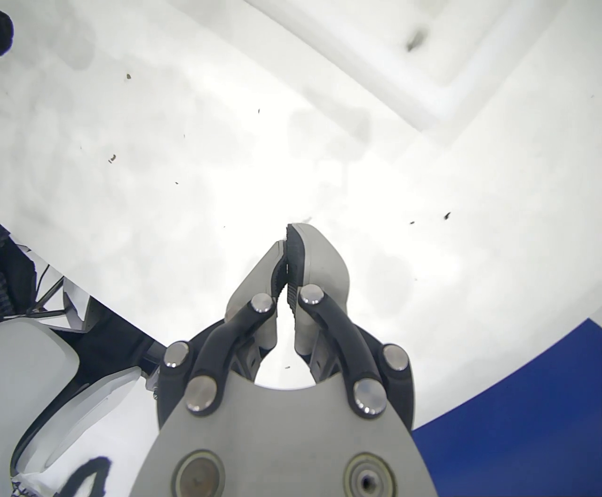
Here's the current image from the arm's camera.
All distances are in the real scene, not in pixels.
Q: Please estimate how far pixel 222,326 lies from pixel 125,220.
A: 26.3 cm.
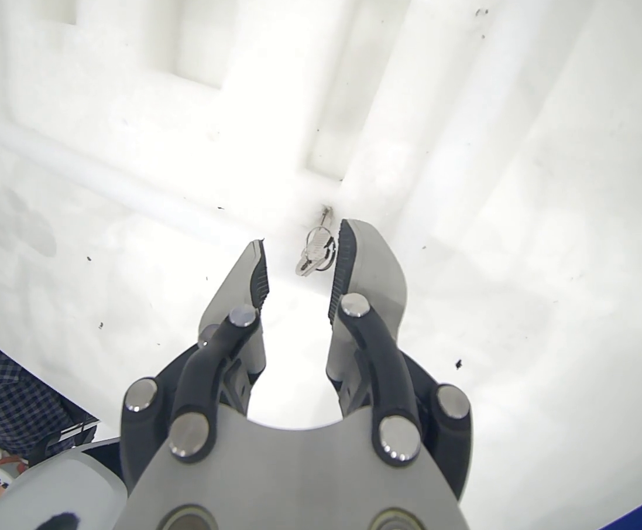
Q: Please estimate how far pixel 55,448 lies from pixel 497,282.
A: 104.9 cm.
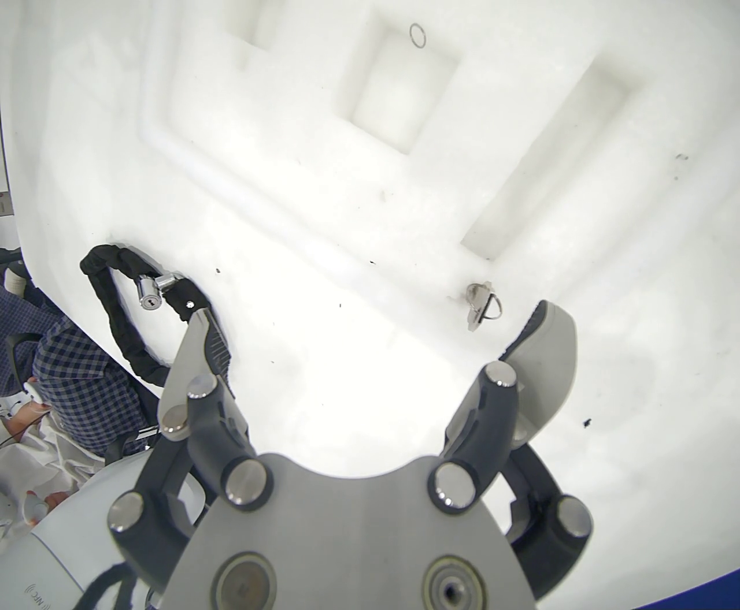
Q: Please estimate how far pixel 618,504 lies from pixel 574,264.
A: 21.5 cm.
